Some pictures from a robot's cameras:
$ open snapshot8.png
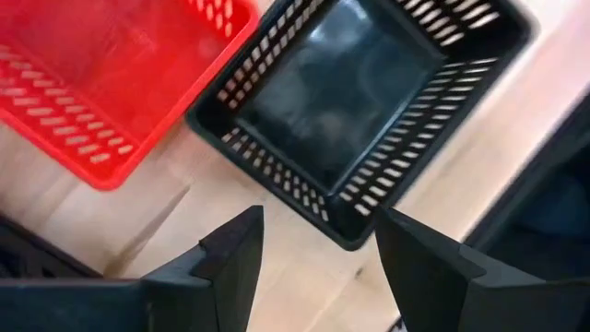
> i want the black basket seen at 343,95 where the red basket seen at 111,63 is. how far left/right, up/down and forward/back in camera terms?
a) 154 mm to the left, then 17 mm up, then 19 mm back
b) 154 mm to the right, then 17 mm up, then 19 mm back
a
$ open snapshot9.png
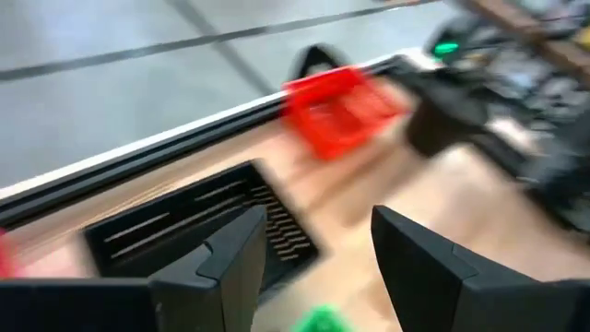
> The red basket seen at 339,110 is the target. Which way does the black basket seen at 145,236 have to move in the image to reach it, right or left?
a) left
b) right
b
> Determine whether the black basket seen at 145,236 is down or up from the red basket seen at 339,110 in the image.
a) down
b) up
a
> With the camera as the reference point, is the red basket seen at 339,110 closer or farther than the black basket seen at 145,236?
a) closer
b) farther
b
